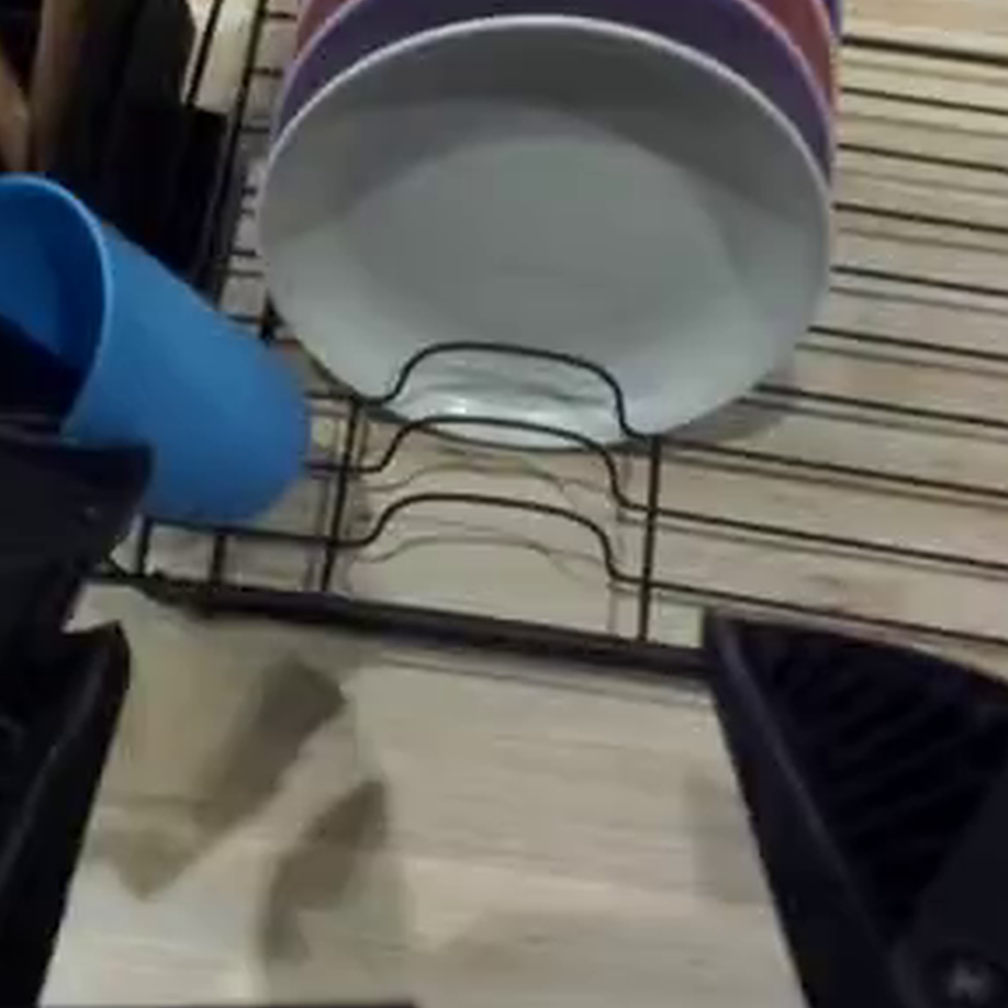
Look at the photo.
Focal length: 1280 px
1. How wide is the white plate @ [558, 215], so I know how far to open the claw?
Approximately 17.0 centimetres.
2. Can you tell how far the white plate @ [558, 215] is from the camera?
Approximately 39.4 centimetres.
